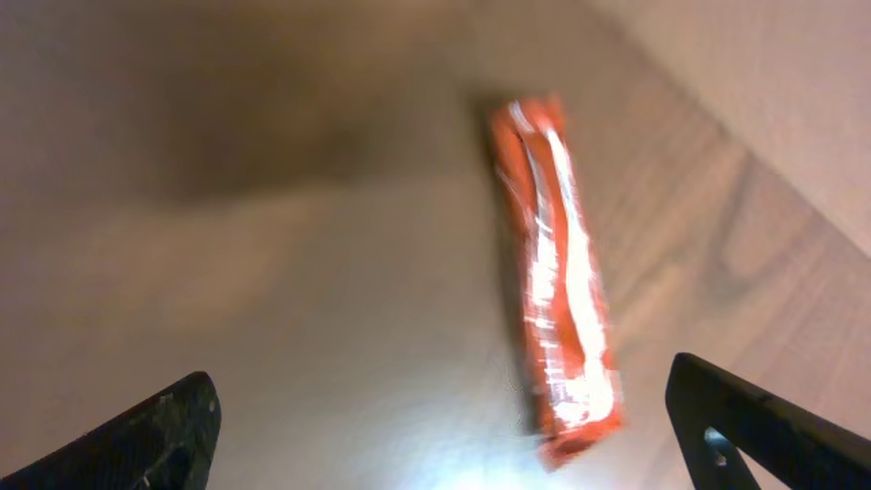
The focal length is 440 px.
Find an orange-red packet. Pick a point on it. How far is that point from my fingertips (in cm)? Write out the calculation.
Where the fingertips would meet: at (430, 405), depth ≈ 9.5 cm
Orange-red packet: at (558, 287), depth ≈ 21.6 cm
Ahead = object depth - fingertip depth = 21.6 - 9.5 = 12.1 cm
Right of the fingertips ≈ 6.2 cm
Down from the fingertips ≈ -1.3 cm
Total distance = √(ahead² + right² + down²) = √(12.1² + 6.2² + (-1.3)²) = 13.7 cm
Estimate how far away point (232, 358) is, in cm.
19.0
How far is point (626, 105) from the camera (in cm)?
24.8
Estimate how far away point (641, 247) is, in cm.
24.4
